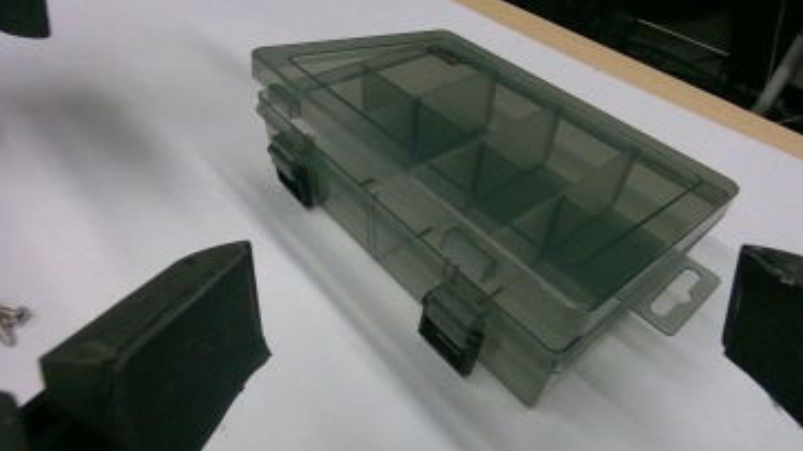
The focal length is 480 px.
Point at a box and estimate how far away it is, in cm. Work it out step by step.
Location: (532, 213)
Edge pixels: (260, 98), (682, 322)
Span in the image = √((682 − 260)² + (322 − 98)²) = 478 px
Actual span ≈ 21.1 cm
Distance from the camera = focal length × actual span ÷ span in the image = 480 × 21.1 ÷ 478 = 21.2 cm
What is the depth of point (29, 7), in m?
0.16
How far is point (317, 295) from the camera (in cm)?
20.7
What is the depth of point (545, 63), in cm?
39.7
